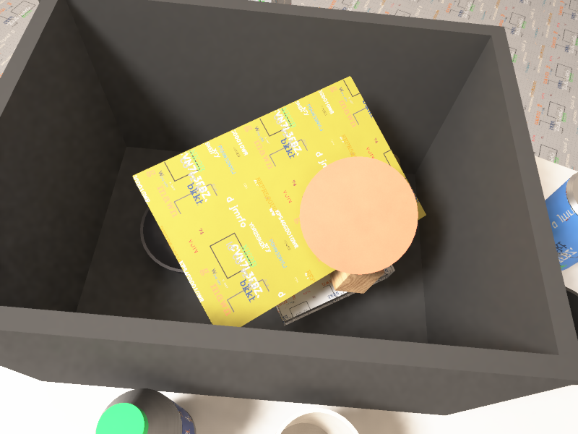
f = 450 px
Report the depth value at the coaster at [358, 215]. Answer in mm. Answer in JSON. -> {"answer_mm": 370}
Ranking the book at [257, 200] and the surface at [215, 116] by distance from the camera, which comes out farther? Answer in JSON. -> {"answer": "surface at [215, 116]"}
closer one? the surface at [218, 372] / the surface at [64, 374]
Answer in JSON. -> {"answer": "surface at [218, 372]"}
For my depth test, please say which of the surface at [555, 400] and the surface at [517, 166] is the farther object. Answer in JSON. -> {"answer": "surface at [555, 400]"}
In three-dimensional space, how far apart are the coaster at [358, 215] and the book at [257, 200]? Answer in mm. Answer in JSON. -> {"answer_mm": 84}
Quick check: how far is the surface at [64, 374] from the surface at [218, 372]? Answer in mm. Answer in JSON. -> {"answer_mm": 157}
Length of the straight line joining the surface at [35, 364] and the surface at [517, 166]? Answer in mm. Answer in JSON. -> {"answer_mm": 396}
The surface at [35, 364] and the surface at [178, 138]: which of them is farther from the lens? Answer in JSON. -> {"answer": "surface at [178, 138]"}
